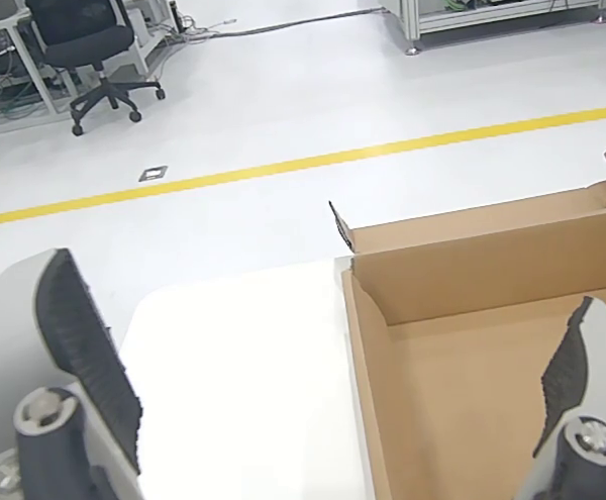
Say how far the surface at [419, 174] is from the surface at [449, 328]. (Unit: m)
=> About 1.593 meters apart.
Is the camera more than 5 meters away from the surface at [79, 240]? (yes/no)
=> no
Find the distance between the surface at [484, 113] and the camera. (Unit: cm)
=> It's roughly 219.2 centimeters from the lens.
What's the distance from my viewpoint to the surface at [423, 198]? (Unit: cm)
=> Close to 178.0 centimeters.
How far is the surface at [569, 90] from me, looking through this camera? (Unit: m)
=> Depth: 2.211 meters.
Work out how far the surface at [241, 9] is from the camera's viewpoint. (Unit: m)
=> I'd say 4.367 meters.
